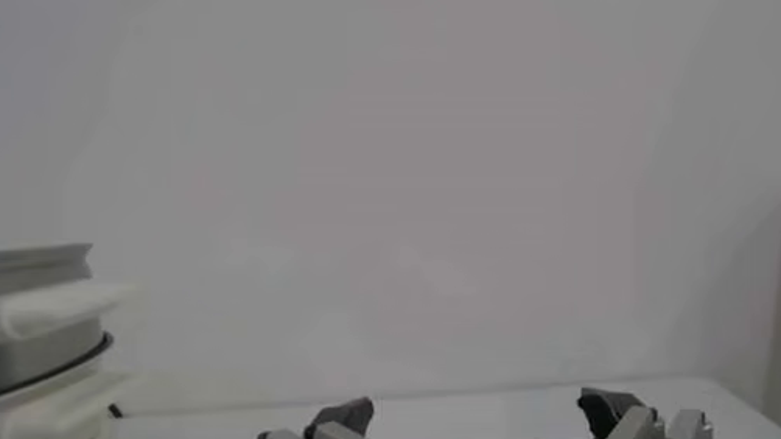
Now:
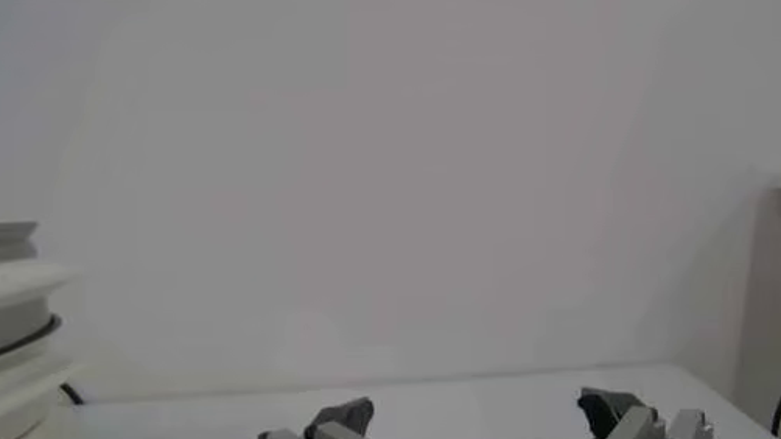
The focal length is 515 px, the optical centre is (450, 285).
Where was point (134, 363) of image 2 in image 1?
[172, 379]
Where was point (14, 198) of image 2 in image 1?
[62, 221]
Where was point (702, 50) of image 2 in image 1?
[726, 65]
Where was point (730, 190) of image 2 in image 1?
[757, 203]
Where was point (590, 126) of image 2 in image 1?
[615, 142]
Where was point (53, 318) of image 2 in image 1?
[106, 336]
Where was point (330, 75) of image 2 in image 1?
[360, 98]
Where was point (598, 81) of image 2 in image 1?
[622, 98]
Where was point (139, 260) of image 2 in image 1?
[177, 279]
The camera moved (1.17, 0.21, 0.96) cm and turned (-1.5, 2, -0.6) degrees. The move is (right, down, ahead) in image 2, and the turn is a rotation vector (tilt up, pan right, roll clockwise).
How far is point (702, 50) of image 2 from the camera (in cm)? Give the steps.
Same point in image 1: (726, 65)
Lens distortion: small
Without the rotation = (726, 65) rotated by (1.5, -2, 0.6) degrees = (709, 56)
Parallax in x = 709 - 702 = 7 px, too small to triangulate
Depth: about 55.7 cm
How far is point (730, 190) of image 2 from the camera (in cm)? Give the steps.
Same point in image 1: (757, 203)
Lens distortion: small
Without the rotation = (757, 203) rotated by (1.5, -2, 0.6) degrees = (735, 194)
Parallax in x = 735 - 730 = 5 px, too small to triangulate
Depth: about 59.0 cm
